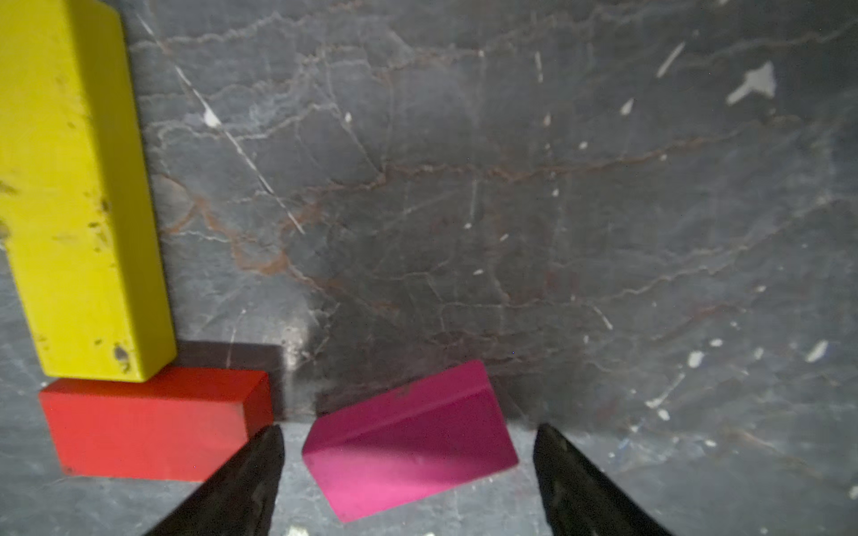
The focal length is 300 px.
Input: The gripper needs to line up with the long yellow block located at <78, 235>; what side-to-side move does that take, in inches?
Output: left: 3.1 inches
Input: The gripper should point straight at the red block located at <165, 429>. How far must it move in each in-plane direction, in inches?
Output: left: 2.8 inches; up: 0.4 inches
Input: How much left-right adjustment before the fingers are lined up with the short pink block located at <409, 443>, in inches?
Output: left: 0.1 inches
